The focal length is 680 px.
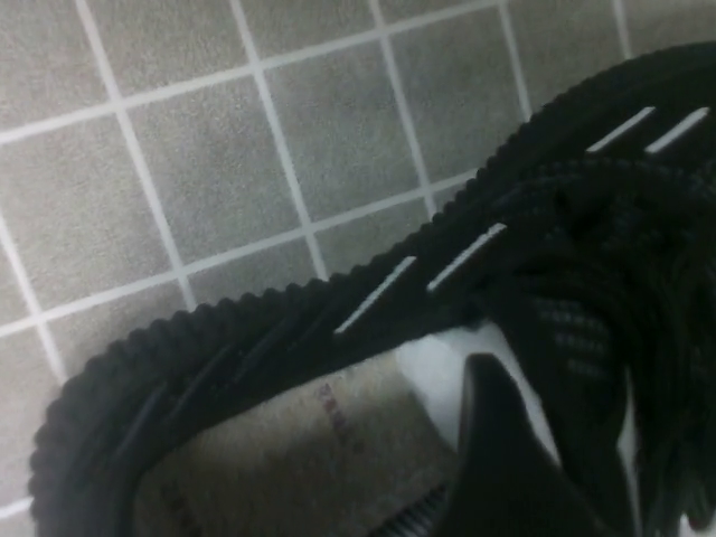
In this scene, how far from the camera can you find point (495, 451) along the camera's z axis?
8.4 centimetres

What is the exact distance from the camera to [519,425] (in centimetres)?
9.1

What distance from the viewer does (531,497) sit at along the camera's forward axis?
73 mm

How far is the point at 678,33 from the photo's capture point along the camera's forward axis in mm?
227

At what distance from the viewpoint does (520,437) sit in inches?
3.44

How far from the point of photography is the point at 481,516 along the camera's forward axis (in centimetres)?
6.9

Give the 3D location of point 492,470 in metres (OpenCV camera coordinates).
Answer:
(0.016, 0.022, 0.080)

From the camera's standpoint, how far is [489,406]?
0.096 meters

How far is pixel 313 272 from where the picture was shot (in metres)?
0.202

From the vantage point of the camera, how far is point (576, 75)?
8.57 inches
